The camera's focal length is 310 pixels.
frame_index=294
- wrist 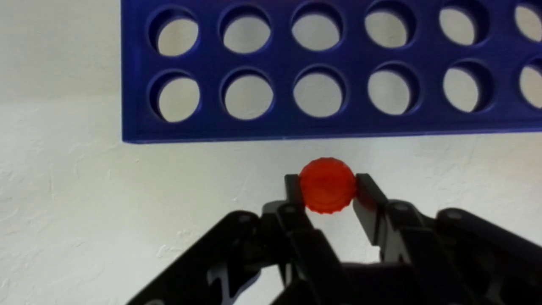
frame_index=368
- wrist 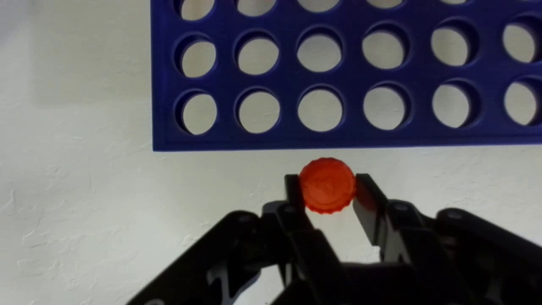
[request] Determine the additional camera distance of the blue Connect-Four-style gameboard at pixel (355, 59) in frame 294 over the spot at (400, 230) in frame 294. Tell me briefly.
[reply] 4.4 cm.
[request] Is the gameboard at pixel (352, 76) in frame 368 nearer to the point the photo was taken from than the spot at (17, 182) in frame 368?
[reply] yes
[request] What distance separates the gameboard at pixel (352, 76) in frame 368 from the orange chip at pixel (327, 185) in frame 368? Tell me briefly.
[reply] Around 6.0 cm, point to point.
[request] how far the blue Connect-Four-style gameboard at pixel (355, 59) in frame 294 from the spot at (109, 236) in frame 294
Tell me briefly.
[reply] Close to 25.2 cm.
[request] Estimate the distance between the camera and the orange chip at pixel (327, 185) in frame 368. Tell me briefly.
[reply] Estimated at 15.7 cm.
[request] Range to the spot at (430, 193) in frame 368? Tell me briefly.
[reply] 32.8 cm, roughly.
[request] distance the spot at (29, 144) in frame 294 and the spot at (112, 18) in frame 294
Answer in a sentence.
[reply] My estimate is 13.2 cm.
